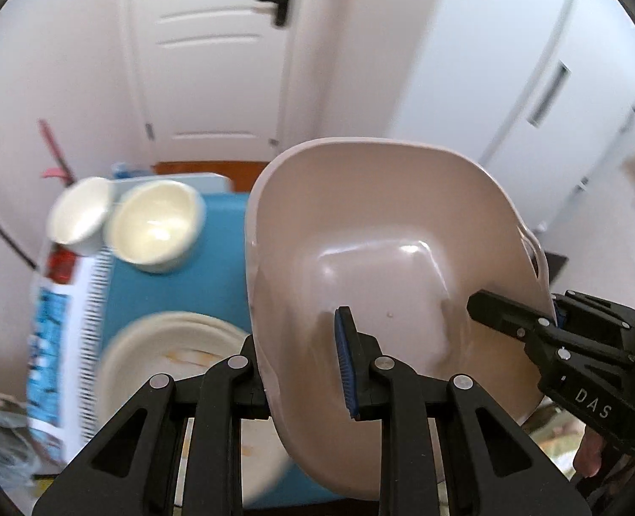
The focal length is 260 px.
the spot at <203, 111> further than 300 cm from cam

No.

Find the distance between the plate at <176, 361> and the desk at <210, 285>.

Approximately 10.5 cm.

Compared with the plate at <176, 361>, is the desk at <210, 285> closer to the camera?

No.

how far away is the spot at <159, 236> from the camera in this shot

Approximately 31.5 cm.

I'd like the distance from the camera to the spot at <254, 173>.

Approximately 152.8 cm.

